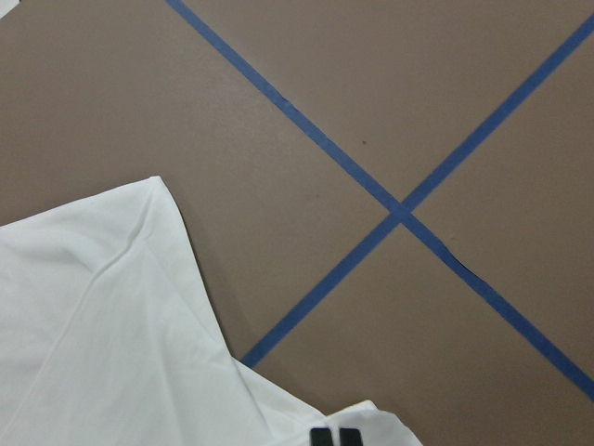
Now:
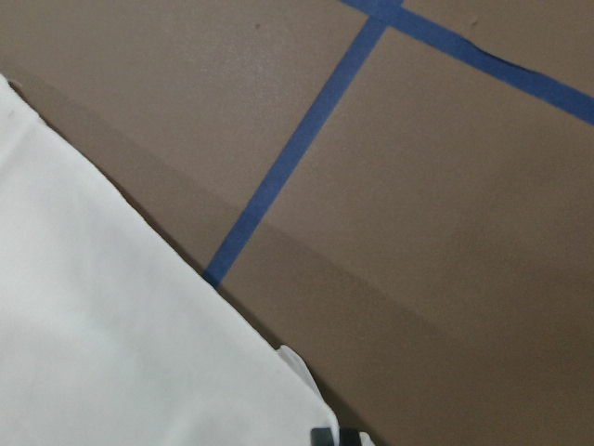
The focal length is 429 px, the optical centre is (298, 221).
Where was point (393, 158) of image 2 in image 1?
[387, 309]
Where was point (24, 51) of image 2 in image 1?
[146, 157]
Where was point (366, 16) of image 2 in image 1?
[388, 212]
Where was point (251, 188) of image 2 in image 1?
[290, 302]
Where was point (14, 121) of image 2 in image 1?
[130, 208]
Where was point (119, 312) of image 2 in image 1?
[180, 367]
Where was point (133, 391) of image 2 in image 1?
[177, 425]
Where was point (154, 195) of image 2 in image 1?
[221, 289]
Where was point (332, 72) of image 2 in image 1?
[360, 241]
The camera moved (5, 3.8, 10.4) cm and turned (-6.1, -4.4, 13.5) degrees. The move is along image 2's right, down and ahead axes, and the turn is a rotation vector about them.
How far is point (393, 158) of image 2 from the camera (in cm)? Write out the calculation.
Same point in image 1: (387, 309)
Lens distortion: small
With the camera's turn undone = (387, 309) rotated by (6.1, 4.4, -13.5) degrees = (433, 237)
Disparity in y = 237 - 158 = 79 px
Pixels from centre = 237 - 221 = 16 px
Depth = (focal length · move down - pixels from centre · move ahead) / disparity = (429 · 3.8 - 16 · 10.4) / 79 = (1630.2 - 166.4) / 79 = 1463.8 / 79 = 18.5 cm
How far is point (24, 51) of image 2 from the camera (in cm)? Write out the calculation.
Same point in image 1: (146, 157)
Lens distortion: small
With the camera's turn undone = (146, 157) rotated by (6.1, 4.4, -13.5) degrees = (164, 146)
Disparity in x = 164 - 24 = 140 px
Pixels from centre = 164 - 298 = -134 px
Depth = (focal length · move right - pixels from centre · move ahead) / disparity = (429 · 5 - (-134) · 10.4) / 140 = (2145 - (-1393.6)) / 140 = 3538.6 / 140 = 25.3 cm
